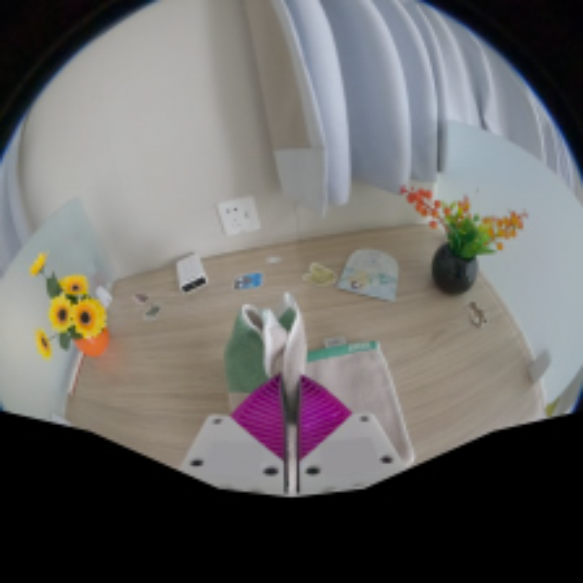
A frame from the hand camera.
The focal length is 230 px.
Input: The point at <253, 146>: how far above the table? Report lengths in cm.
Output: approximately 24.8 centimetres
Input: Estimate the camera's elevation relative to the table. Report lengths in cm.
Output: approximately 30.3 centimetres
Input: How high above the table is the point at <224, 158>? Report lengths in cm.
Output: approximately 23.8 centimetres
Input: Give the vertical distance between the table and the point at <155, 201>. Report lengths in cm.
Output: approximately 19.0 centimetres
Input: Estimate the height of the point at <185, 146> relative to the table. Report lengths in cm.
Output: approximately 29.1 centimetres
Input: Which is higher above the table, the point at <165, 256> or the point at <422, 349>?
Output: the point at <165, 256>
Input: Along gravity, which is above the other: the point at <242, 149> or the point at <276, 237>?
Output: the point at <242, 149>
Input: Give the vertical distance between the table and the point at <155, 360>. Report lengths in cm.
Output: approximately 0.0 centimetres
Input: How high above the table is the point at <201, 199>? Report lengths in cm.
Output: approximately 15.8 centimetres
